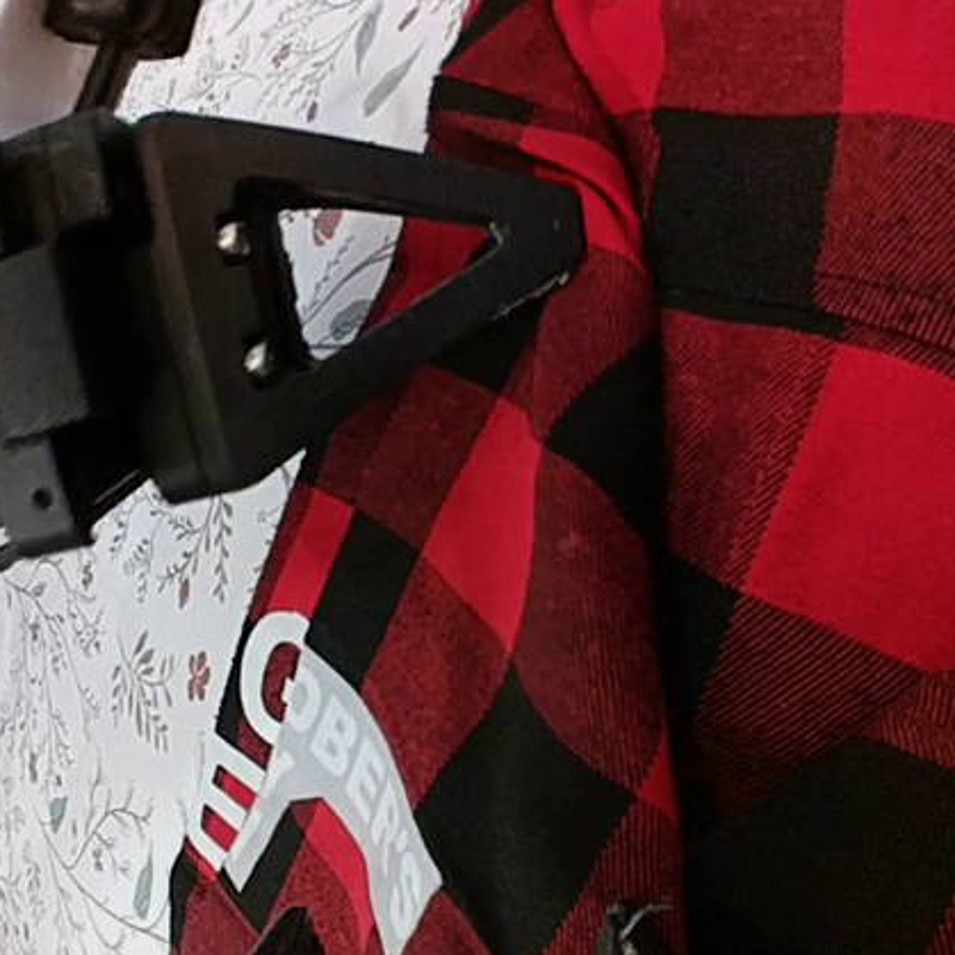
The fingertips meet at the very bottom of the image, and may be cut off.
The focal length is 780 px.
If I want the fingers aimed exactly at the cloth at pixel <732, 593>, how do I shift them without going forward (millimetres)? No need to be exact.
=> Right 41 mm, up 34 mm
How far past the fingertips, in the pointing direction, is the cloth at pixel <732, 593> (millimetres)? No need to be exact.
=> 32 mm
